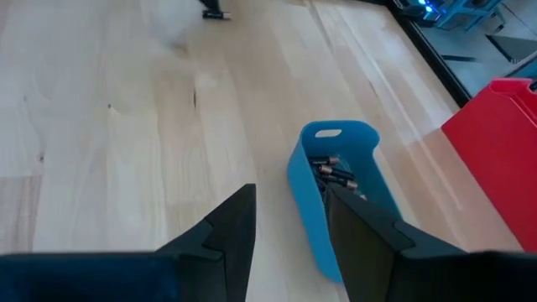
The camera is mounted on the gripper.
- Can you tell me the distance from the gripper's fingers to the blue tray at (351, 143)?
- 22.4 centimeters
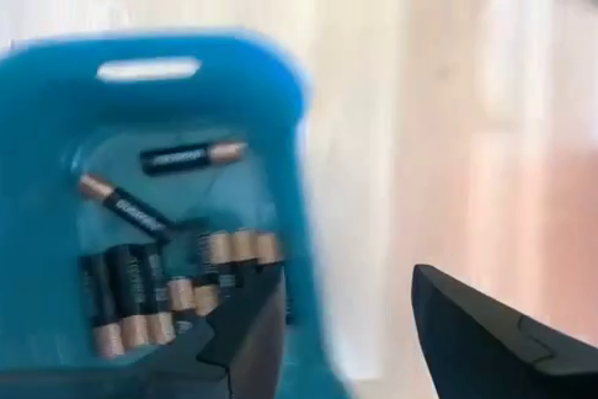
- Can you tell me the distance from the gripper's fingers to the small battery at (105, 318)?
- 11.7 centimeters
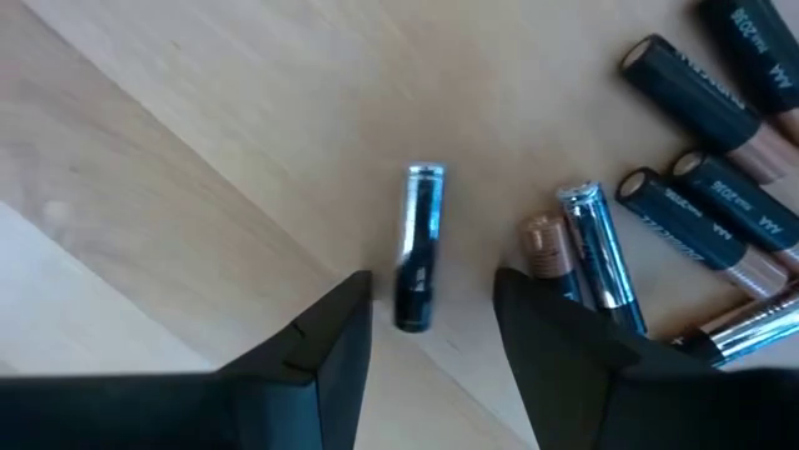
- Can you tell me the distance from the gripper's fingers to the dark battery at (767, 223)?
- 7.9 centimeters
